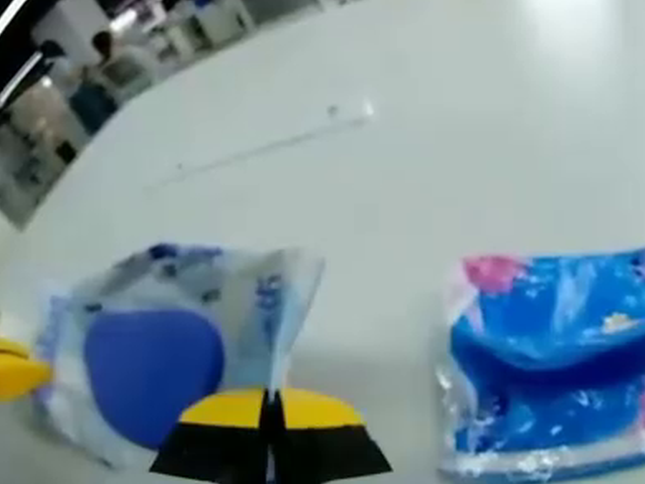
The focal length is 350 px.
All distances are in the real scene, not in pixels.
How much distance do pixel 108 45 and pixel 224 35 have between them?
5.027 feet

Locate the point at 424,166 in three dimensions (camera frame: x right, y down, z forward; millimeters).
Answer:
(76, -55, 247)

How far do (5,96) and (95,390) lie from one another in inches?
212.34

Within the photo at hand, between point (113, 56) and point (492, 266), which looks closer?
point (492, 266)

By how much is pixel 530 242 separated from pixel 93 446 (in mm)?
281

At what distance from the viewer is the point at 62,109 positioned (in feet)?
10.604

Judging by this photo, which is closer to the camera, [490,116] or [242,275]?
[242,275]

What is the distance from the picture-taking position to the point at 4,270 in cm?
47.7

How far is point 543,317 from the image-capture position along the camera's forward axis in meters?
0.125

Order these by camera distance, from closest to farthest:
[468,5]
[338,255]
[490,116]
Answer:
1. [338,255]
2. [490,116]
3. [468,5]

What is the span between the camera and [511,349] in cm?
11.5

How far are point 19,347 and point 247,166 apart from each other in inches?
10.35

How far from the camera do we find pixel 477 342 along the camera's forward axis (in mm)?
120

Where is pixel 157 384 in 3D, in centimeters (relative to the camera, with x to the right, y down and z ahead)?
(-7.7, 7.0, 14.6)

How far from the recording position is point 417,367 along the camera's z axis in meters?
0.157

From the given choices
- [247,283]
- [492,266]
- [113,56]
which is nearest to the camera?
[247,283]

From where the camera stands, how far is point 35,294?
1.148 feet

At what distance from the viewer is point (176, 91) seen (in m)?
0.706

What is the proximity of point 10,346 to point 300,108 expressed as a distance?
367mm

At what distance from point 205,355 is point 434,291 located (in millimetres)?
119

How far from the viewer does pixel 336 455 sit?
0.240ft

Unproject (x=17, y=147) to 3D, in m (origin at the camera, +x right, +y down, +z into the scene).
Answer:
(-3.992, -1.274, 3.231)
